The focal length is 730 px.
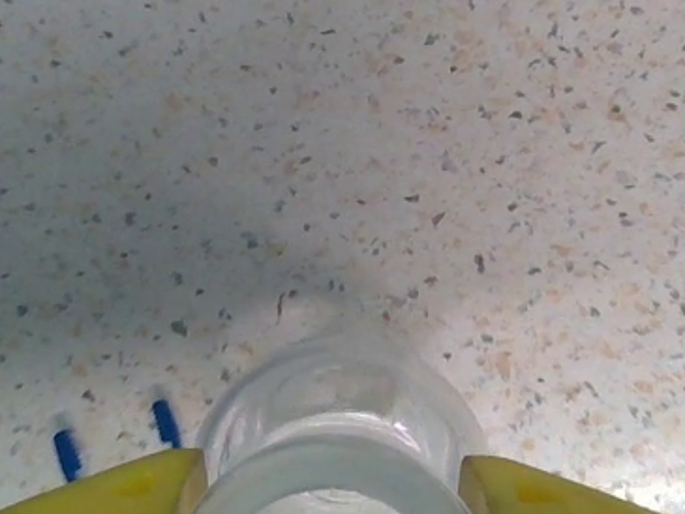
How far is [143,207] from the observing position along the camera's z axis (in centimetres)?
17.3

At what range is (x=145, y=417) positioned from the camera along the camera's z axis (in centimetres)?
17.6

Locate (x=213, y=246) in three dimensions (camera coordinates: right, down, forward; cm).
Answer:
(-3.1, -0.3, 17.3)

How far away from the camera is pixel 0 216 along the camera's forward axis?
0.174m

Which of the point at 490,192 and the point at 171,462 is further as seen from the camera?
the point at 490,192

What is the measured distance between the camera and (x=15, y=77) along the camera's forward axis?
0.564 ft

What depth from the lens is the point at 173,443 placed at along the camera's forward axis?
17.4 centimetres

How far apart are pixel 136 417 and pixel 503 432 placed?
0.088m

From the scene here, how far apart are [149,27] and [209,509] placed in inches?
4.86

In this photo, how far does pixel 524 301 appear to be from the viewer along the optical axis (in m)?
0.173

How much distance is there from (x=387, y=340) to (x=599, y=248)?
54 mm

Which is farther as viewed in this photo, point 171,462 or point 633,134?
point 633,134

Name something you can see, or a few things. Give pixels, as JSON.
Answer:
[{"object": "glass flask", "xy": [333, 400]}]

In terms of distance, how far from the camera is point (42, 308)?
6.89 inches

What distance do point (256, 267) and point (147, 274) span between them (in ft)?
0.086

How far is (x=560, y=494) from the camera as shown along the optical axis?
8.0 centimetres

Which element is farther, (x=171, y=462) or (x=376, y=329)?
(x=376, y=329)

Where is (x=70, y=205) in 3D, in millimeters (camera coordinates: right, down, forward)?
(-65, -12, 173)
